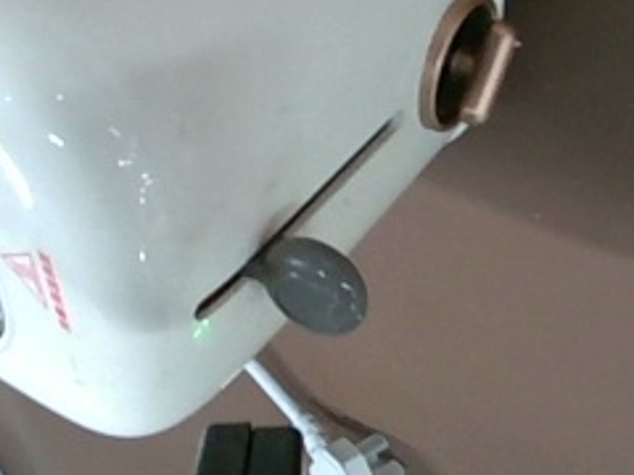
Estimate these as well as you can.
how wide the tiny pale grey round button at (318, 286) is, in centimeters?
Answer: Roughly 2.4 centimeters
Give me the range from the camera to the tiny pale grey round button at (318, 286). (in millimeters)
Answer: Roughly 208 millimeters
